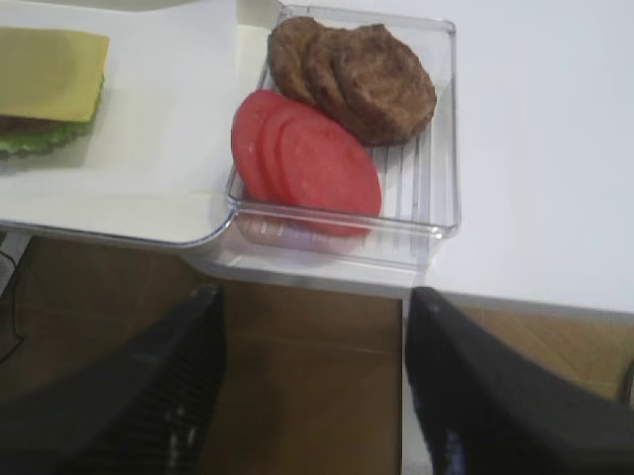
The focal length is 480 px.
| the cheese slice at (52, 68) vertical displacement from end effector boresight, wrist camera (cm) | up 4.3 |
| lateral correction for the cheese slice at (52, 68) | left |
